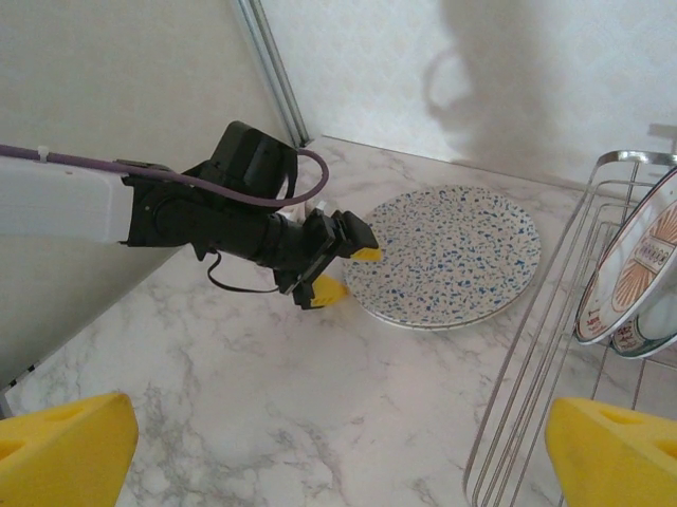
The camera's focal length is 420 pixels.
[request] If I push the rack located at (x=546, y=367) from its right side, will it move toward the centre or away from the centre of the photo?
[reply] toward the centre
[request] Would tapping the white plate located at (x=638, y=259) from the left move it closer to the middle of the image?
[reply] no
